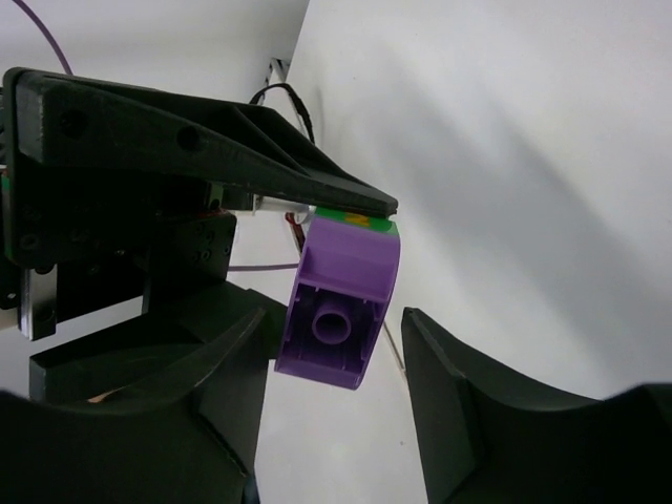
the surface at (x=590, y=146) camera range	259 millimeters.
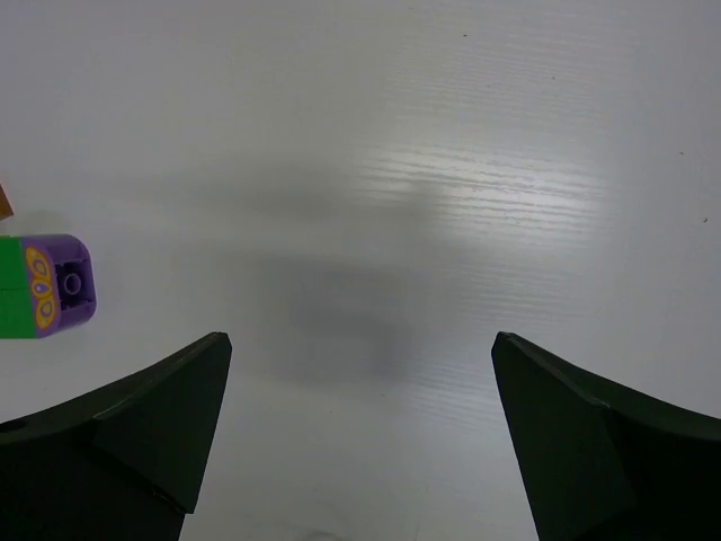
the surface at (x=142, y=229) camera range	284 millimeters.
